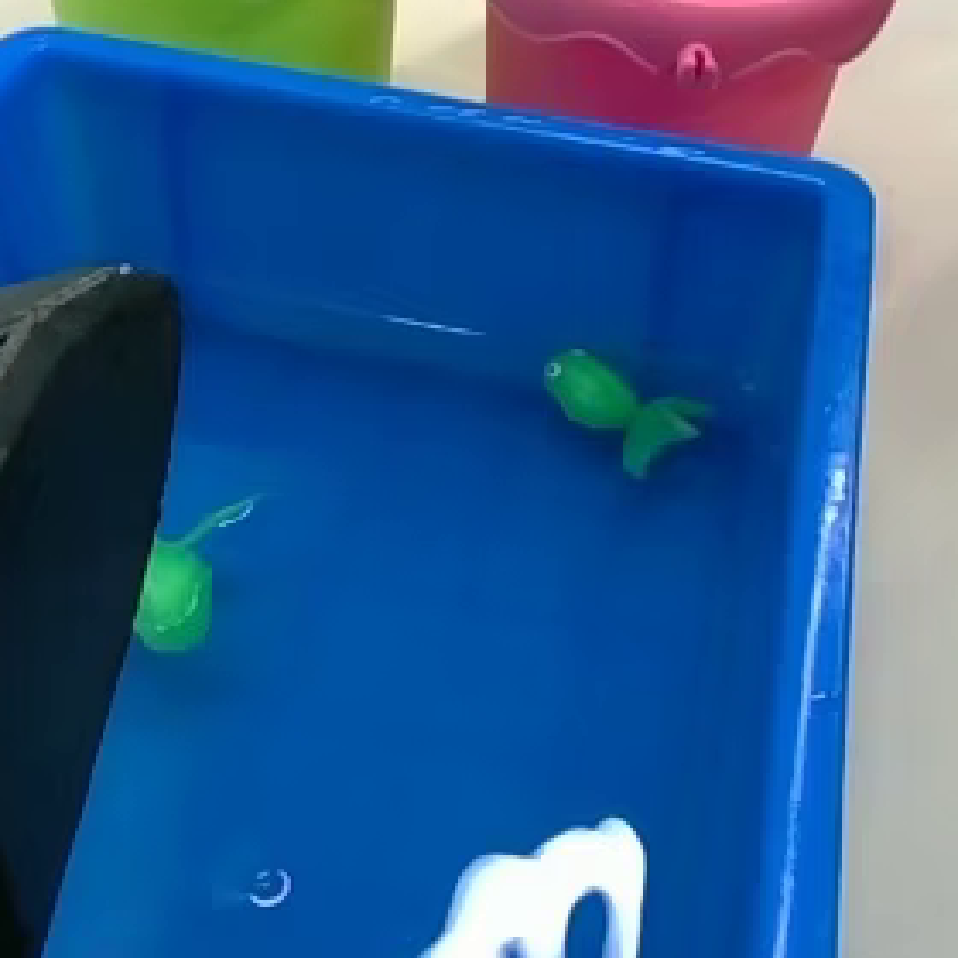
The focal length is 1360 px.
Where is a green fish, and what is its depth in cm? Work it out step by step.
Pixel: (583, 381)
Endpoints: (569, 351), (671, 443)
Apparent span = √((671 − 569)² + (443 − 351)²) = 137 px
Real span ≈ 3.1 cm
Depth = focal length × real span ÷ apparent span = 1360 × 3.1 ÷ 137 = 30.8 cm
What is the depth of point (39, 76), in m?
0.294
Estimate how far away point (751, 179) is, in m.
0.288
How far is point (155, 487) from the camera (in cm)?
9.1
